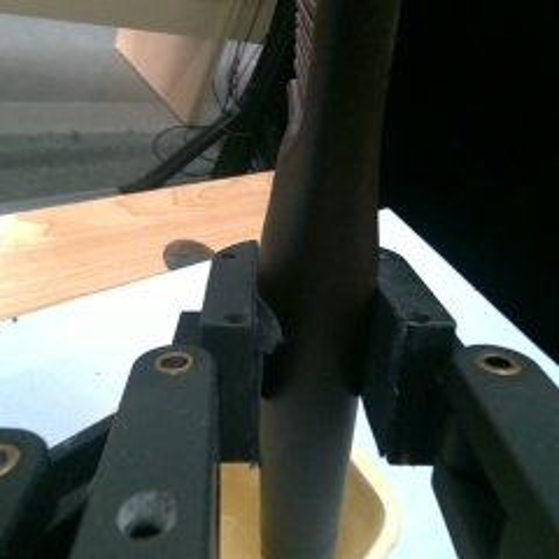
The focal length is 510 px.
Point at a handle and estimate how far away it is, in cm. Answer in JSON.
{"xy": [324, 289], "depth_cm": 8.5}
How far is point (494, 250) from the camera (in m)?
1.102
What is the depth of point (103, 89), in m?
1.884
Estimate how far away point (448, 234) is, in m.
1.166
